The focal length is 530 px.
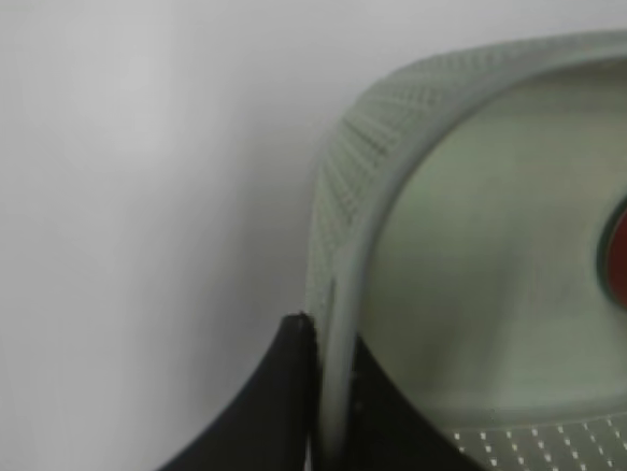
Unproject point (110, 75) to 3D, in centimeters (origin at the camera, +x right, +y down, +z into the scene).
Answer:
(-8.7, -6.9, 22.5)

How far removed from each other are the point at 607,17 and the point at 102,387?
0.31 metres

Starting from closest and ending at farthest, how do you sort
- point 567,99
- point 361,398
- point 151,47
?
point 361,398
point 567,99
point 151,47

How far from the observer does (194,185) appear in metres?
0.24

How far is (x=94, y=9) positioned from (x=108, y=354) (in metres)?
0.16

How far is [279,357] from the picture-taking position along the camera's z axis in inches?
3.83

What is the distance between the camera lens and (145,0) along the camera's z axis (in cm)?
22.0

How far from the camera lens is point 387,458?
69 mm

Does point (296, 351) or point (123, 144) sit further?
point (123, 144)

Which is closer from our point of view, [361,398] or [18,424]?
[361,398]

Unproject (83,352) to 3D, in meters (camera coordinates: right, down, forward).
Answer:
(-0.110, 0.056, 0.255)

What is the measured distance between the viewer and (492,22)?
0.25 m

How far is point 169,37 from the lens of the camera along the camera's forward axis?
22.6 cm

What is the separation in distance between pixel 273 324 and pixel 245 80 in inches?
4.77

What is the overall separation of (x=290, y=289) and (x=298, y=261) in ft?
0.05

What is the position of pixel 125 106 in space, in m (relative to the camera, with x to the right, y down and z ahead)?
(-0.082, -0.056, 0.230)

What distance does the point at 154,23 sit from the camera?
8.78 inches

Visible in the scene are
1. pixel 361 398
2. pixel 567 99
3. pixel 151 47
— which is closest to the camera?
pixel 361 398

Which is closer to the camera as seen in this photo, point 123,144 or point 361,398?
point 361,398

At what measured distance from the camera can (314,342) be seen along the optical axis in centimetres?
10.9

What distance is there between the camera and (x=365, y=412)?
81 millimetres

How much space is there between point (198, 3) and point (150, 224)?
10.0cm

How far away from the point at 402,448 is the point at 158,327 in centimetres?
20.8
